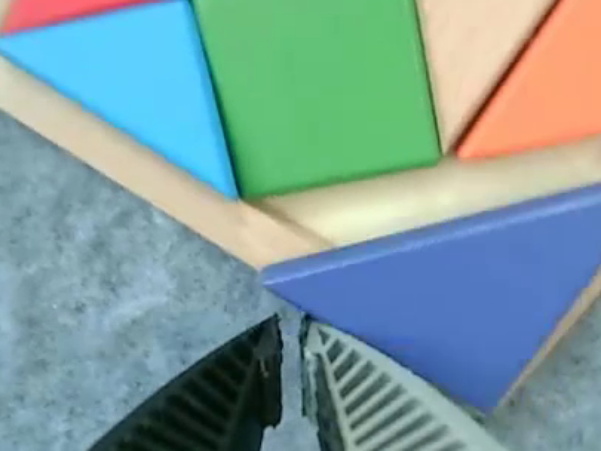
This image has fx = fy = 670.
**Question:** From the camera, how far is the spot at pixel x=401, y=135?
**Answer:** 111 mm

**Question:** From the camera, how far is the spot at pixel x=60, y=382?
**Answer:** 147 mm

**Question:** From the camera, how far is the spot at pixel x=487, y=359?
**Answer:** 116 mm

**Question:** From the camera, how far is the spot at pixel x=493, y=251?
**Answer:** 108 mm

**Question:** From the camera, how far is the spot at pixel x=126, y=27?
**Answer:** 112 mm

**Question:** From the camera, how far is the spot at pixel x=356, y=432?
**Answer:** 96 mm

